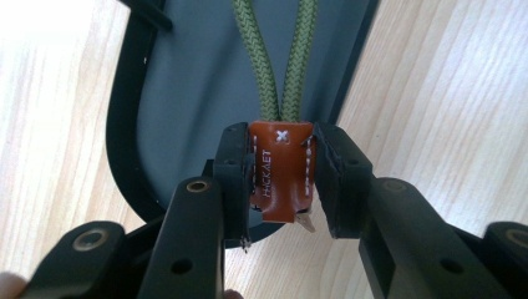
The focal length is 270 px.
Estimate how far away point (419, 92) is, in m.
0.20
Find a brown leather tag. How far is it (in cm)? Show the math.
Position in the image: (282, 172)
Opposite edges: (282, 122), (282, 222)
Size in the image = 222 - 122 = 100 px
True size: about 3.9 cm
Depth = focal length * true size / size in the image = 270 * 3.9 / 100 = 10.5 cm
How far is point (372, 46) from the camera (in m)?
0.20
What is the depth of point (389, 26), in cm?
19.2
